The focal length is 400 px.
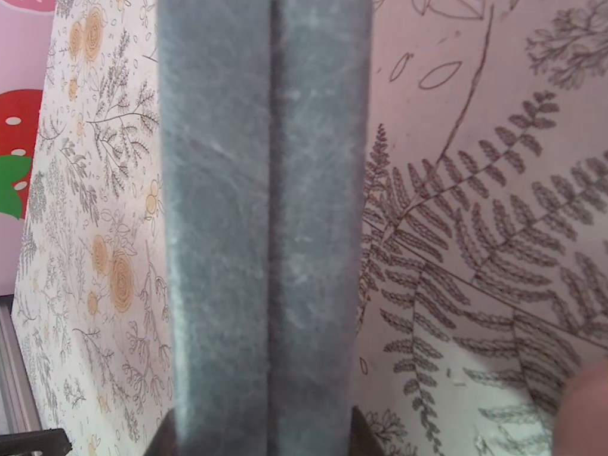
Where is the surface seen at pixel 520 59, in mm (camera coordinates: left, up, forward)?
(-55, 40, 107)

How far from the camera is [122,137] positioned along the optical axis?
255 millimetres

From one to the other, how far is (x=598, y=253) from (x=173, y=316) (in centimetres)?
9.5

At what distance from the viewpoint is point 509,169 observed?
11.0 cm

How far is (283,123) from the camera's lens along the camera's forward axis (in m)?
0.060

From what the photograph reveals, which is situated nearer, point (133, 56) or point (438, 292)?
point (438, 292)

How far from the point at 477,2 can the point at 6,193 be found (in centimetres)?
54.8

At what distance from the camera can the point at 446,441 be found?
0.123m

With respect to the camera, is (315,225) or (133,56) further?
(133,56)

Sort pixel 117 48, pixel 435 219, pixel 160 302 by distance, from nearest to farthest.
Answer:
pixel 435 219
pixel 160 302
pixel 117 48

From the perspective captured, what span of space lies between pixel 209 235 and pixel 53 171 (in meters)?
0.374

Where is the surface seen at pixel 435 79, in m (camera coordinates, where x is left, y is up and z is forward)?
(-0.038, 0.041, 0.121)

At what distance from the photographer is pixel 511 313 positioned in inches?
4.38

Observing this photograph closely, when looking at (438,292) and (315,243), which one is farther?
(438,292)

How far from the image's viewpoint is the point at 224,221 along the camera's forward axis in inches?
2.42

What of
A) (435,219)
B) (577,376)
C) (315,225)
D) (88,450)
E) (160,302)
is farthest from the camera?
(88,450)

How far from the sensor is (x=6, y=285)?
20.57 inches

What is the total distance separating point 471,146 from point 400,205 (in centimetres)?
2.6

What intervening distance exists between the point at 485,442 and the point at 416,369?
0.023 metres

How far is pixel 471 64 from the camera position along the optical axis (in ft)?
0.377

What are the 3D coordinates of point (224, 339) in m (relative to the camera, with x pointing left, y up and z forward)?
(0.014, -0.017, 0.066)

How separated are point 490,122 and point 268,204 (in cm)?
7.8

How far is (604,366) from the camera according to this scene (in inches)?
3.76
